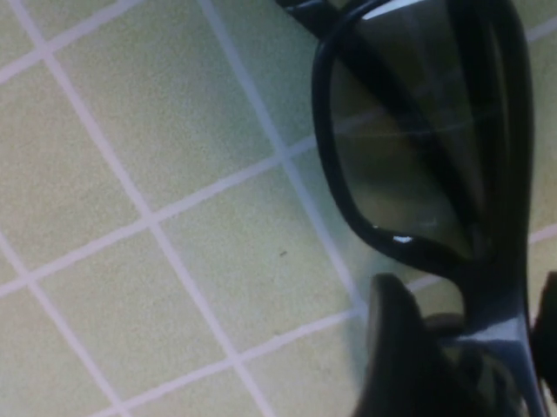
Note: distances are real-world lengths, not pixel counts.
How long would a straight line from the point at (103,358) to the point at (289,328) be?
0.06m
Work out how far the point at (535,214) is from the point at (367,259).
0.05m
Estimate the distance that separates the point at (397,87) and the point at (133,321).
0.10m
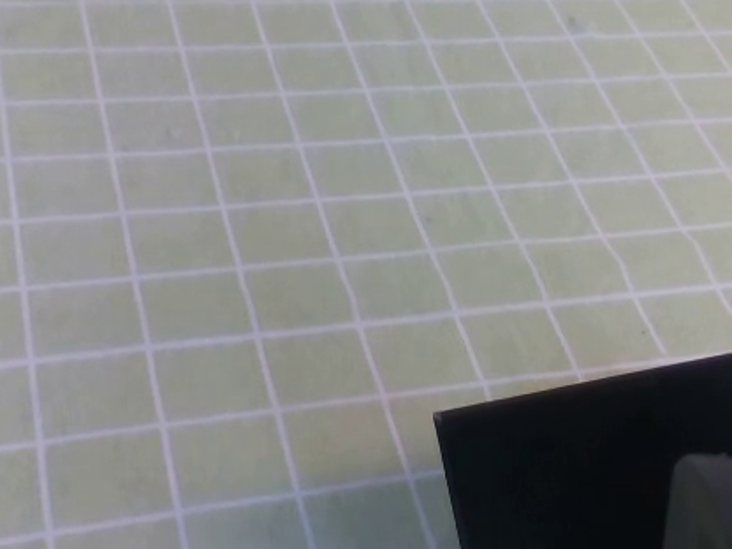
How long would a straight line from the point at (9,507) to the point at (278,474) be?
0.10m
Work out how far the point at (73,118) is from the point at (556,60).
0.28m
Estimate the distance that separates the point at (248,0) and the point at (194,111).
0.10m
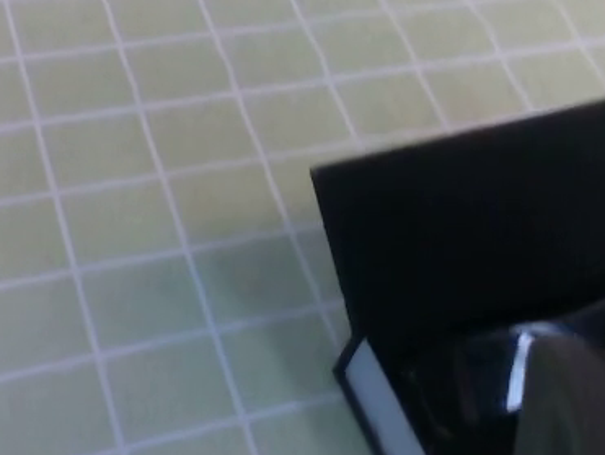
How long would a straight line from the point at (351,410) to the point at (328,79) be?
0.17m
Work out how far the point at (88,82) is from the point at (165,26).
0.05m
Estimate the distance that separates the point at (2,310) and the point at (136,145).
0.10m
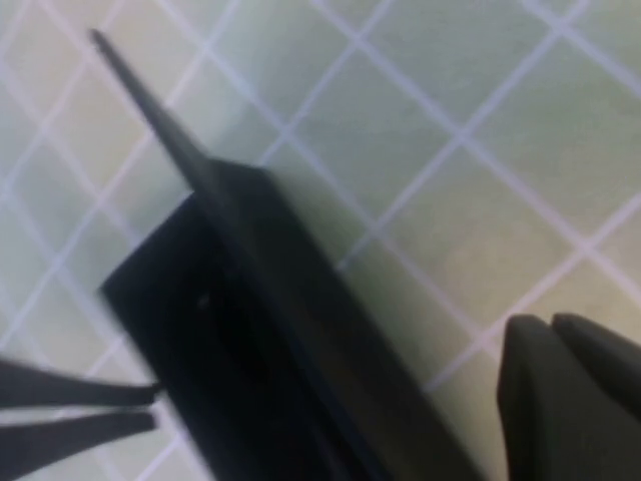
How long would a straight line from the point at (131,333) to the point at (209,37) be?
0.13m
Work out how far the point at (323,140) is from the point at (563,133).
0.08m
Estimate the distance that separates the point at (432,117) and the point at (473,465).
0.12m
